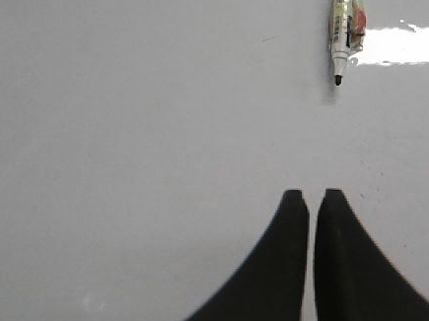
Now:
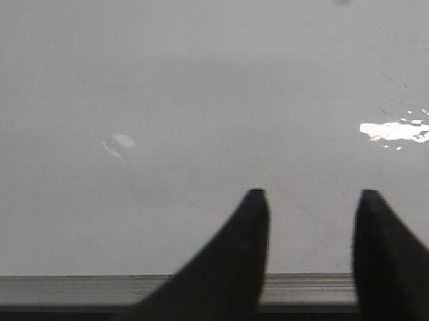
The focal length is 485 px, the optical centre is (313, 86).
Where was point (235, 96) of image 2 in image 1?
[232, 176]
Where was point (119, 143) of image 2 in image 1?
[122, 216]
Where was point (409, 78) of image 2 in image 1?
[385, 166]
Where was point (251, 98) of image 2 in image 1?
[246, 180]
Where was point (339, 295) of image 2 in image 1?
out of view
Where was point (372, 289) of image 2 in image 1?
on the gripper
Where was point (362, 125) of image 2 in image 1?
hidden
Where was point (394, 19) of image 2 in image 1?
[372, 117]
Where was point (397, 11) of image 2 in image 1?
[374, 111]
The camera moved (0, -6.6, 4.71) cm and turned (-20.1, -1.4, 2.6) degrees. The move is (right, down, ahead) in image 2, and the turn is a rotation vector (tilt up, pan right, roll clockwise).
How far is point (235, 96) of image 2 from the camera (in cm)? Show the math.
Same point in image 1: (232, 176)
Lens distortion: small
With the camera's turn undone = (232, 176) rotated by (20.1, 1.4, -2.6) degrees = (245, 7)
Shift in y = 7 − 96 = -89 px
Pixels from centre = 7 − 86 = -79 px
Depth = (focal length × move down − pixels from centre × move ahead) ÷ shift = (485 × (-6.6) − (-79) × 4.71) ÷ (-89) = (-3201 − (-372.09)) ÷ (-89) = -2828.91 ÷ (-89) = 31.8 cm
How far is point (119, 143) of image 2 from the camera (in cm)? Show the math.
Same point in image 1: (122, 216)
Lens distortion: small
With the camera's turn undone = (122, 216) rotated by (20.1, 1.4, -2.6) degrees = (144, 50)
Shift in y = 50 − 143 = -93 px
Pixels from centre = 50 − 86 = -36 px
Depth = (focal length × move down − pixels from centre × move ahead) ÷ shift = (485 × (-6.6) − (-36) × 4.71) ÷ (-93) = (-3201 − (-169.56)) ÷ (-93) = -3031.44 ÷ (-93) = 32.6 cm
